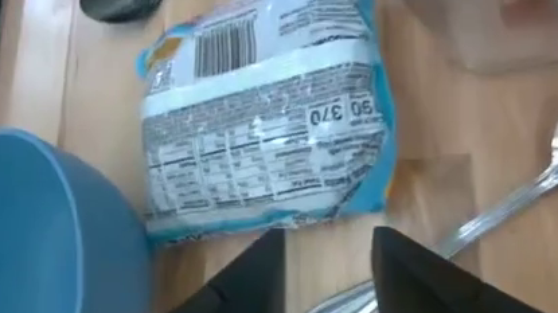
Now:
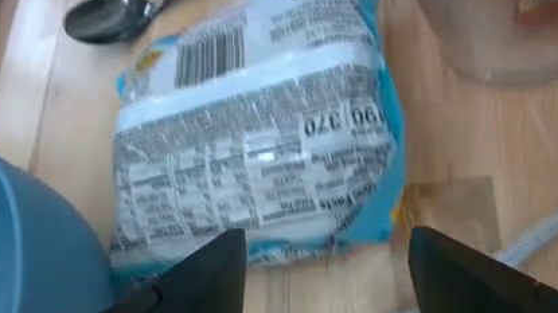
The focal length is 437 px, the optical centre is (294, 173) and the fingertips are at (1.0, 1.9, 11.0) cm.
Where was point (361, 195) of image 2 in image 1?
[359, 175]
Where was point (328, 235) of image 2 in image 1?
[332, 206]
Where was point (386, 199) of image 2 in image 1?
[380, 177]
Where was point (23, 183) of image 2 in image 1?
[70, 165]
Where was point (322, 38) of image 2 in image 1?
[325, 37]
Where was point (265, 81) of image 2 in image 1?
[276, 75]
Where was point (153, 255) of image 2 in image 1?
[184, 223]
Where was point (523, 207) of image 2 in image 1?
[497, 180]
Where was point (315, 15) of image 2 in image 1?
[318, 14]
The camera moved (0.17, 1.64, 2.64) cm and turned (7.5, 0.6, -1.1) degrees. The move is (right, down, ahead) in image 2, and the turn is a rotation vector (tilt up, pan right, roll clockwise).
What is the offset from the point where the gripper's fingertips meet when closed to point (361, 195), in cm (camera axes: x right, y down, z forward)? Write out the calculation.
Match in image 1: (359, 175)
Lens distortion: small
With the camera's turn undone = (359, 175) rotated by (-7.5, -0.6, 1.1) degrees = (354, 234)
Disparity in y = 234 - 195 = 39 px
Pixels from centre = 234 - 173 = 61 px
Depth = (focal length * move down - pixels from centre * move ahead) / disparity = (437 * 1.64 - 61 * 2.64) / 39 = (716.68 - 161.04) / 39 = 555.64 / 39 = 14.2 cm
Right of the camera = (x - centre x) * depth / focal length = (361 - 294) * 14.2 / 437 = 2.2 cm
Down from the camera = (y - centre y) * depth / focal length = (195 - 173) * 14.2 / 437 = 0.7 cm
Offset = (right, down, depth) - fingertips = (2.2, 0.7, 14.2) - (1.0, 1.9, 11.0) = (1.2, -1.2, 3.2) cm
Is that point where the fingertips would close? no
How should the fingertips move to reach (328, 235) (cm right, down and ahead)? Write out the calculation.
Match in image 1: (332, 206)
Lens distortion: small
With the camera's turn undone = (332, 206) rotated by (-7.5, -0.6, 1.1) degrees = (327, 265)
Disparity in y = 265 - 235 = 30 px
Pixels from centre = 265 - 173 = 92 px
Depth = (focal length * move down - pixels from centre * move ahead) / disparity = (437 * 1.64 - 92 * 2.64) / 30 = (716.68 - 242.88) / 30 = 473.8 / 30 = 15.8 cm
Right of the camera = (x - centre x) * depth / focal length = (328 - 294) * 15.8 / 437 = 1.2 cm
Down from the camera = (y - centre y) * depth / focal length = (235 - 173) * 15.8 / 437 = 2.2 cm
Offset = (right, down, depth) - fingertips = (1.2, 2.2, 15.8) - (1.0, 1.9, 11.0) = (0.2, 0.3, 4.8) cm
Is that point where the fingertips would close? no
